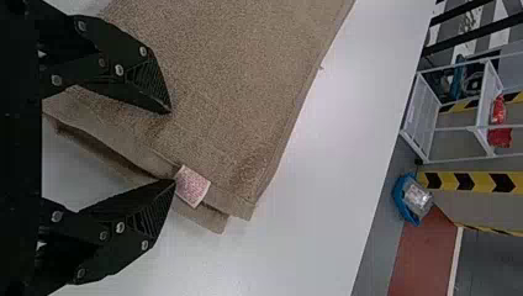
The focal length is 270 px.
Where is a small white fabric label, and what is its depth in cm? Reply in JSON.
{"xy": [193, 185], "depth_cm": 19.5}
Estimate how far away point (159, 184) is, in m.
0.178
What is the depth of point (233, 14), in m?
0.234
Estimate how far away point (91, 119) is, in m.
0.169
